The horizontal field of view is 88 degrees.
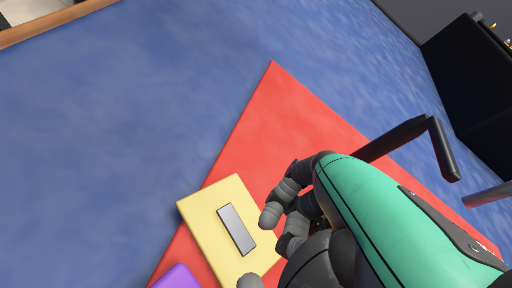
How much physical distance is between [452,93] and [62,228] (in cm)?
136.1

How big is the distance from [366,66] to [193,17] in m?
0.582

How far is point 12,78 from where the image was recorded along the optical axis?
0.742 ft

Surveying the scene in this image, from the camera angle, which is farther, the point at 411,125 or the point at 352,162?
the point at 411,125

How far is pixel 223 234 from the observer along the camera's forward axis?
248mm

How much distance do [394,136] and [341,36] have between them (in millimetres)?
603

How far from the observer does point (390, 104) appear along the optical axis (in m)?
0.753

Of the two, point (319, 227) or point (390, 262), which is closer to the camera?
point (390, 262)

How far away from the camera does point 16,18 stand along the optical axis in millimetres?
1095

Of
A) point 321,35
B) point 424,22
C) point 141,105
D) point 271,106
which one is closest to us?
point 141,105

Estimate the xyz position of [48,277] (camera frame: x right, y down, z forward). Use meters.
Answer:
(-0.137, 0.088, 0.176)

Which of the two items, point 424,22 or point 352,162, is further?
point 424,22

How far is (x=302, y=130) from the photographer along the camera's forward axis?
42.0 centimetres

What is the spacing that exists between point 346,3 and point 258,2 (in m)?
0.671

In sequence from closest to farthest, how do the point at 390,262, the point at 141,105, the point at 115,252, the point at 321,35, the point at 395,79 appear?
the point at 390,262, the point at 115,252, the point at 141,105, the point at 321,35, the point at 395,79

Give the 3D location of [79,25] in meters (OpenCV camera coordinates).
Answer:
(-0.194, -0.130, 0.292)

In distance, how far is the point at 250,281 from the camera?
0.484 feet

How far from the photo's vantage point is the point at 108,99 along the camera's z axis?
0.267 metres

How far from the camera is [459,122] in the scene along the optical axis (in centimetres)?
99.4

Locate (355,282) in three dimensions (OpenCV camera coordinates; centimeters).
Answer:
(3.1, 4.3, 8.2)

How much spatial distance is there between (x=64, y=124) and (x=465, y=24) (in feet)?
5.689

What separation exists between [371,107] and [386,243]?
0.643 metres

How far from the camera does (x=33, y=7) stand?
3.822 feet
